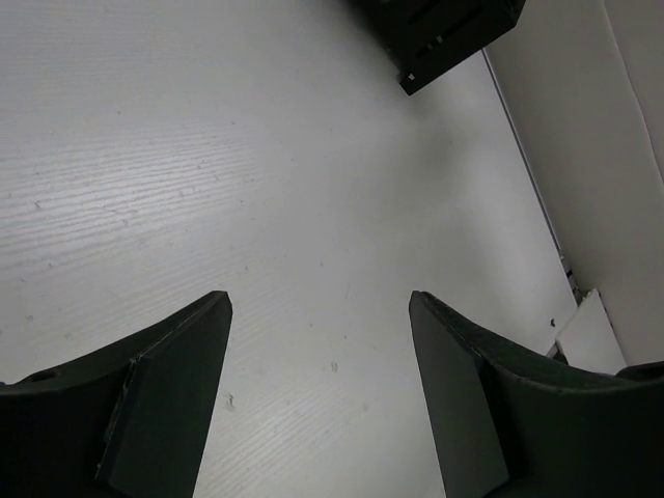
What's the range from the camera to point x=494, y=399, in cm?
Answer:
7cm
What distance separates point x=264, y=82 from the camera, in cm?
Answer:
34cm
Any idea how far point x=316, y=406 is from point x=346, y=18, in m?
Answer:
0.38m
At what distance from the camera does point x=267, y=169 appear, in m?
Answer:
0.32m
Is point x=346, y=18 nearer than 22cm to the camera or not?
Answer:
no
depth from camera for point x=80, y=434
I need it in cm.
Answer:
6cm
